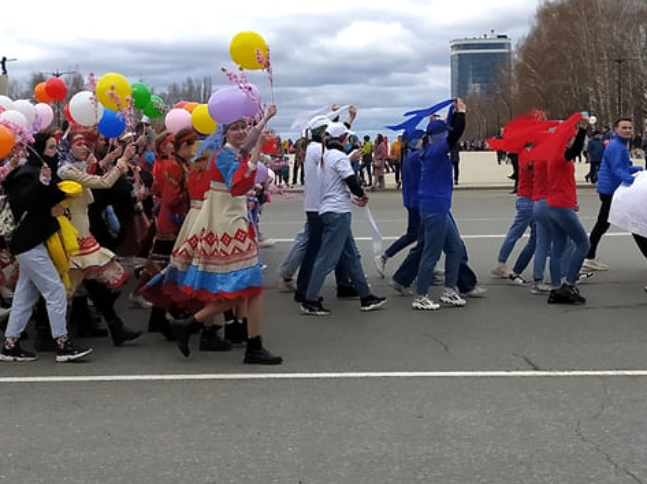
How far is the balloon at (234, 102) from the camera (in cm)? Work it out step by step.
Endpoints: (207, 105), (259, 105)
True size ≈ 36.8 cm
Apparent size = 259 − 207 = 52 px
Focal length ≈ 1110 px
Depth = focal length × true size / apparent size = 1110 × 36.8 / 52 = 785.5 cm
